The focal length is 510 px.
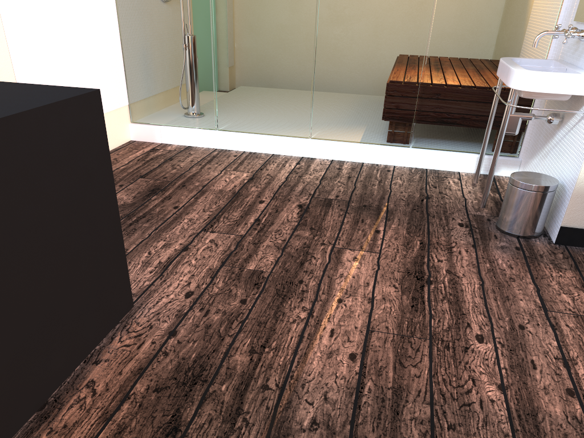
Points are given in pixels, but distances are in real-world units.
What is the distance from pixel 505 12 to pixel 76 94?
2567 mm

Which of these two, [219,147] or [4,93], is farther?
[219,147]

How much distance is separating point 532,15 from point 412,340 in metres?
2.23

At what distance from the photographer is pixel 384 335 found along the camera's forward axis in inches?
68.4

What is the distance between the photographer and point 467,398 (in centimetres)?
149

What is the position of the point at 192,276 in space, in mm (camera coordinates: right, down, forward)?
(-401, 152, 2037)

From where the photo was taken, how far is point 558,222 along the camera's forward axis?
2404 millimetres

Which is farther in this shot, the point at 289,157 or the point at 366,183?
the point at 289,157

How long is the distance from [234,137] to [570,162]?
7.04 feet

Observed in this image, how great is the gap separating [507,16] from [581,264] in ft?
5.11

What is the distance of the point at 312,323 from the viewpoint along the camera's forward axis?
1.78m

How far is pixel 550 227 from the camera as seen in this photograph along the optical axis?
8.25 feet

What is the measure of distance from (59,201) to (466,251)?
173 centimetres

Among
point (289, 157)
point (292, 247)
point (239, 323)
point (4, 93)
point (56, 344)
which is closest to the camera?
point (4, 93)

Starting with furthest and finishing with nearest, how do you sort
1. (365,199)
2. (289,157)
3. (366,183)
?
(289,157) > (366,183) > (365,199)

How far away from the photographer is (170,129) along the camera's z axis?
145 inches

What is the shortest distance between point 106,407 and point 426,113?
265cm

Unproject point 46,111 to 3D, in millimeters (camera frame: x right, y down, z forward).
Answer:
(-601, -313, 1237)

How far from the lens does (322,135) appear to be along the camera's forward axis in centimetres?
349

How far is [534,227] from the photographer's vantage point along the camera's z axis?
2432 mm

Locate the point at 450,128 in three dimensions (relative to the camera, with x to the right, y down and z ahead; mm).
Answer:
(1029, -721, 3275)

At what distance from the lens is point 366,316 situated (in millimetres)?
1832
